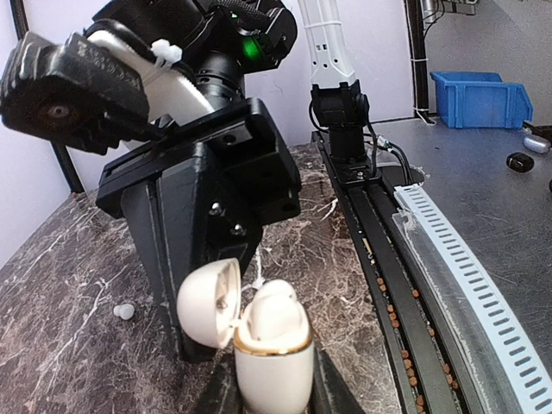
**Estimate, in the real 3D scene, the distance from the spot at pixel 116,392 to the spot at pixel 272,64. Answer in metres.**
Around 0.318 metres.

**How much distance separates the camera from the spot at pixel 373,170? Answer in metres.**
Around 0.445 metres.

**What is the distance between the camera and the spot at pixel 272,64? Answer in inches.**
Around 8.3 inches.

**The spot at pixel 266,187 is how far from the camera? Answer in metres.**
Around 0.149 metres.

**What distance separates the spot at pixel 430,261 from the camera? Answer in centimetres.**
Around 27.8 centimetres.

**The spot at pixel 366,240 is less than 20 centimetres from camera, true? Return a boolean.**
False

